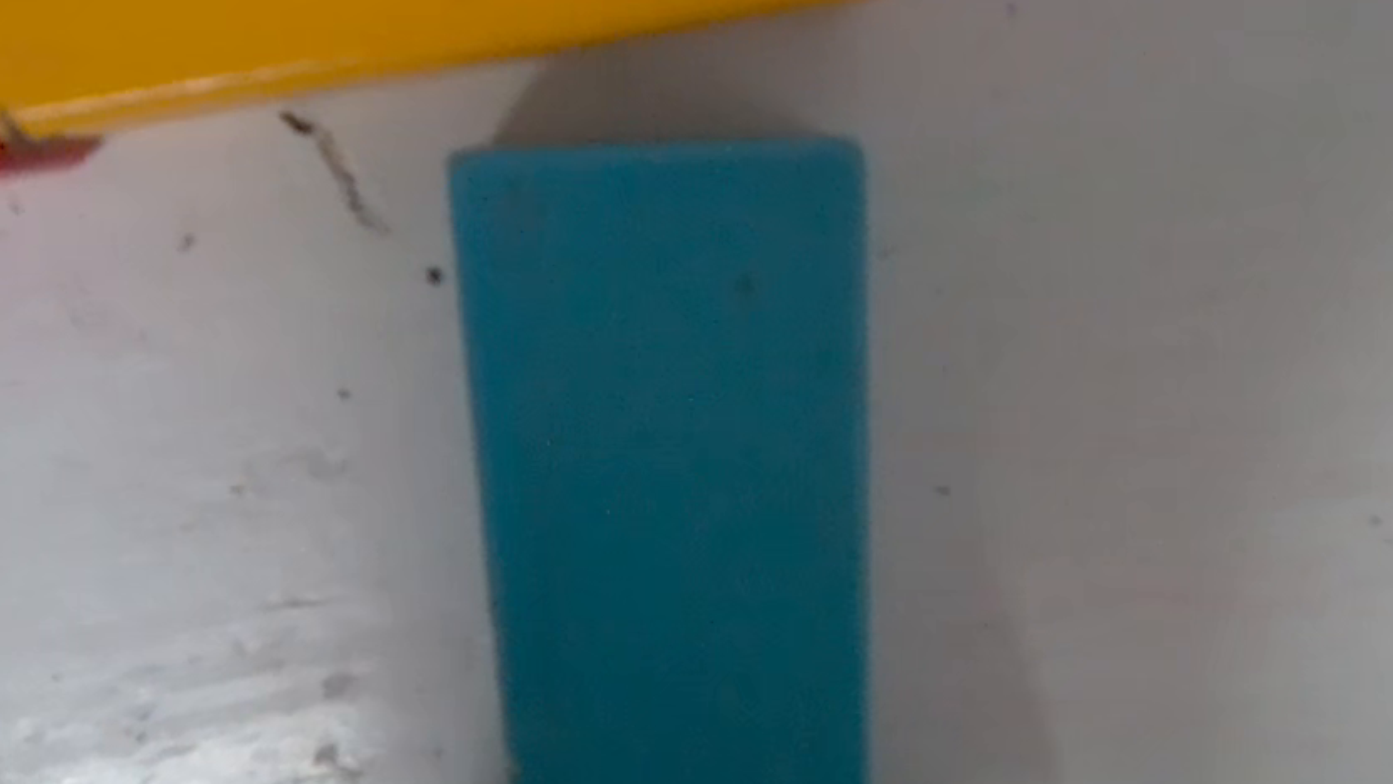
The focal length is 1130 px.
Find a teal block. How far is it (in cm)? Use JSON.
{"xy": [667, 657], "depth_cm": 8.6}
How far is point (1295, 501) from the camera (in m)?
0.106
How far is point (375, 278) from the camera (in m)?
0.092
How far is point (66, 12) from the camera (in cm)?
7.3
